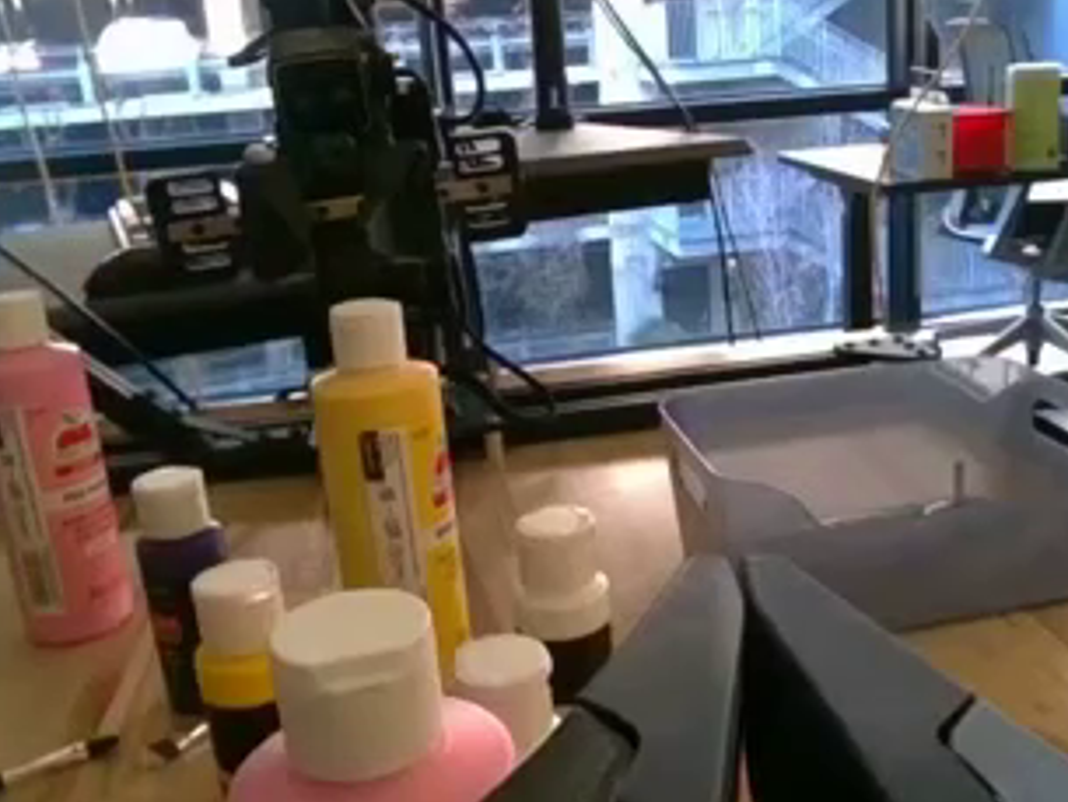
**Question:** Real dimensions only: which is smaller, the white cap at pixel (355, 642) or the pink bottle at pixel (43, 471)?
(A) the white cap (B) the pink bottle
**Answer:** A

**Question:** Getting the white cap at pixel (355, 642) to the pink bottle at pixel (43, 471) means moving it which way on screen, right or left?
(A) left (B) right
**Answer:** A

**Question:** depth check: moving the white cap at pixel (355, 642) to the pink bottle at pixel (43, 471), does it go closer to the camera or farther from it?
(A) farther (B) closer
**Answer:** A

